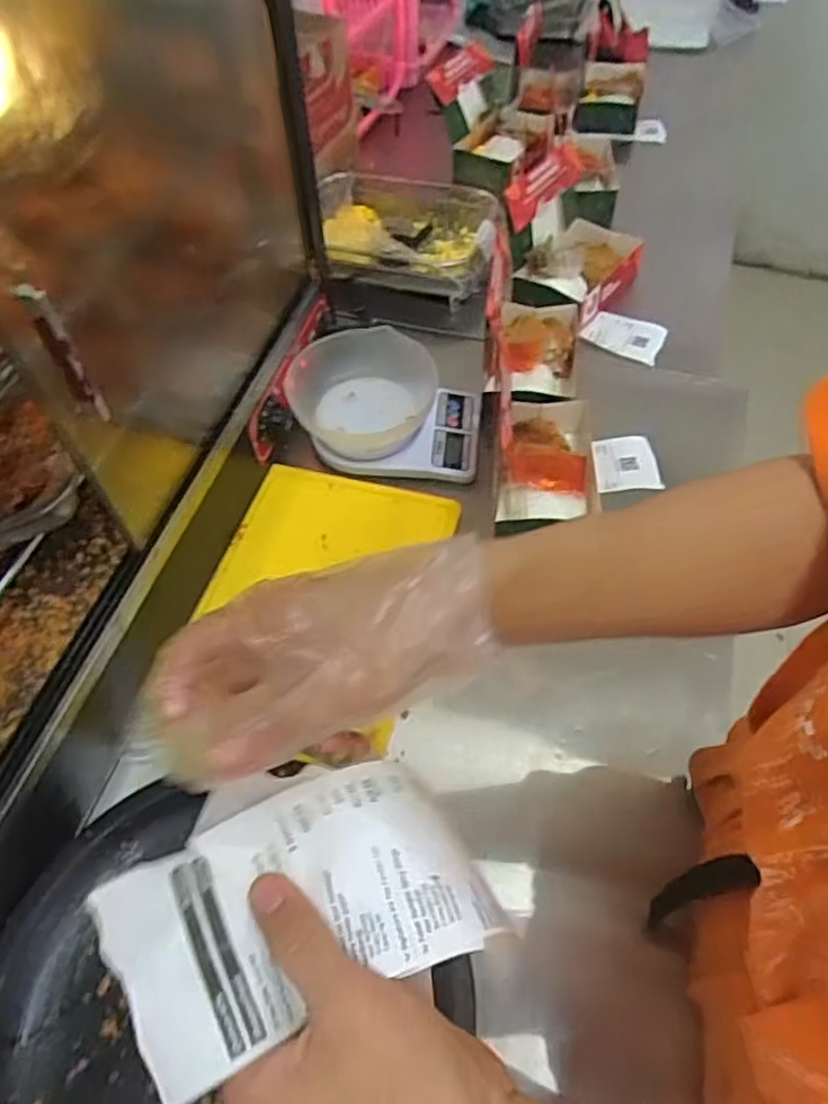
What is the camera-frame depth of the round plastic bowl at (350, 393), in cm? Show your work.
Opposite edges: (282, 389), (438, 389)
Physical size across the line of sight ≈ 18.6 cm
Size in the image = 438 - 282 = 156 px
Focal length ≈ 690 px
Depth = focal length × physical size / size in the image = 690 × 18.6 / 156 = 82.3 cm
